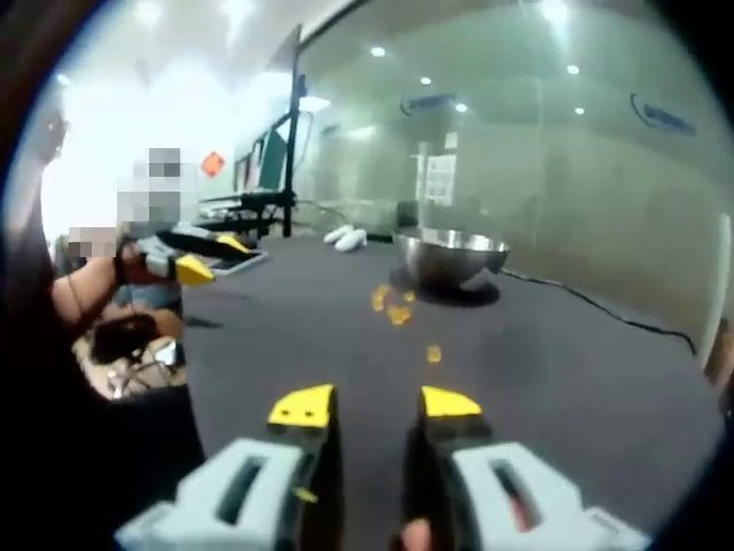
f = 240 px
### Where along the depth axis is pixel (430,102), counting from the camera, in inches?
I'd estimate 25.9 inches.

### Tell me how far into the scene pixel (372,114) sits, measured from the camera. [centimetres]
Pixel (372,114) sits about 86.0 centimetres away.

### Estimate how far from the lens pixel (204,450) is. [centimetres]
About 9.2 centimetres from the camera.

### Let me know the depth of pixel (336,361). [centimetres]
About 20.7 centimetres from the camera.

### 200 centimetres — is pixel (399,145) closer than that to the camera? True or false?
true

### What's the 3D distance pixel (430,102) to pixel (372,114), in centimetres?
About 30.3 centimetres, straight-line.

